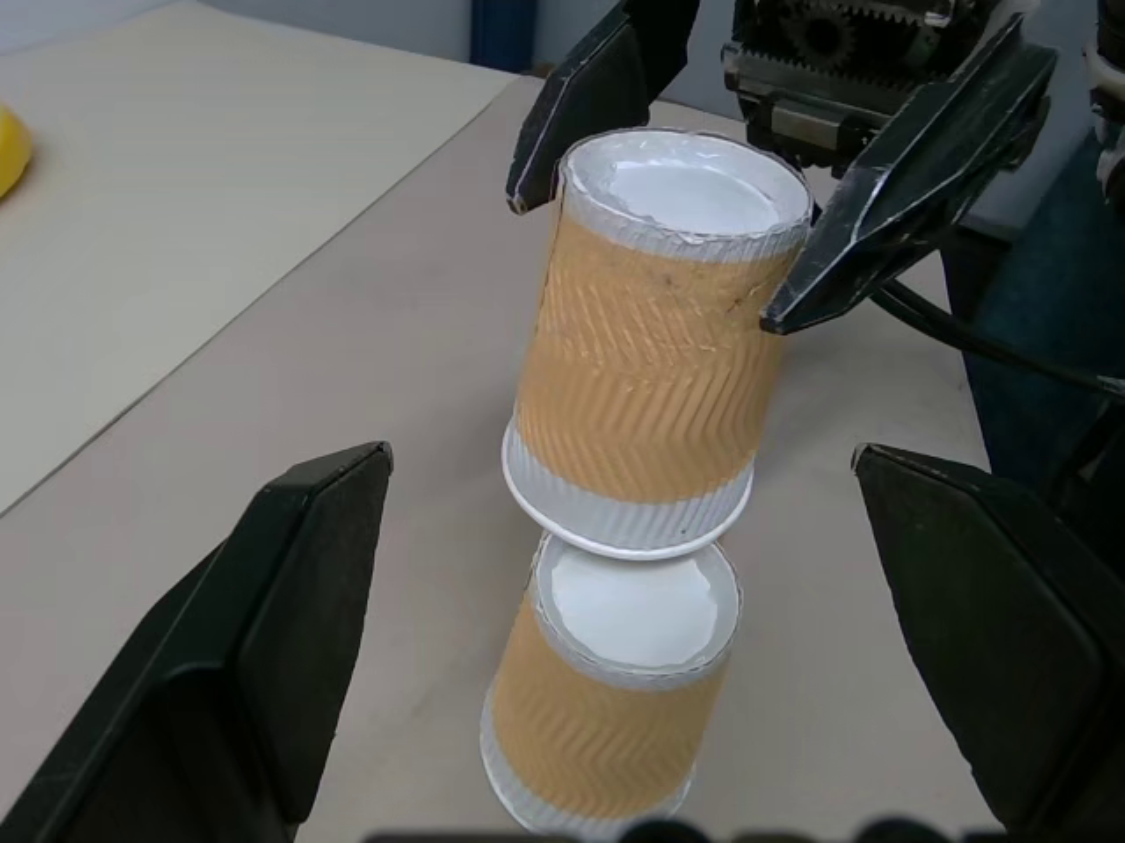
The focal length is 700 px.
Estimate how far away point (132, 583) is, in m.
0.24
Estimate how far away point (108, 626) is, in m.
0.23
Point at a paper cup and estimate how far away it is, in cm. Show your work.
Position in the image: (635, 431)
Opposite edges: (610, 556), (697, 134)
Span in the image = √((697 − 610)² + (556 − 134)²) = 431 px
Physical span ≈ 9.7 cm
Depth = focal length × physical span ÷ span in the image = 700 × 9.7 ÷ 431 = 15.8 cm
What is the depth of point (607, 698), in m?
0.17
